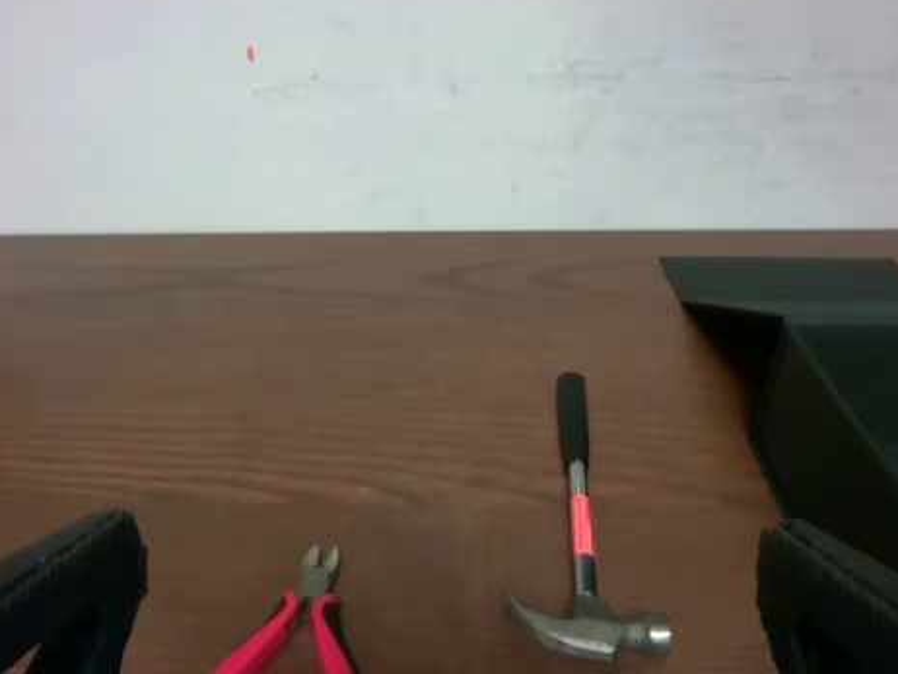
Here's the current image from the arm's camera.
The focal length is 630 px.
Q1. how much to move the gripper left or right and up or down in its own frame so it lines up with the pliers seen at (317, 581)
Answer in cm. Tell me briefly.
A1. Go 5.8 cm to the left and 14.7 cm down.

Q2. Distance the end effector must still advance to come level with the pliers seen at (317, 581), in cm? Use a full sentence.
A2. Along the tool axis, the pliers seen at (317, 581) sits beyond the tool tip by 12.5 cm.

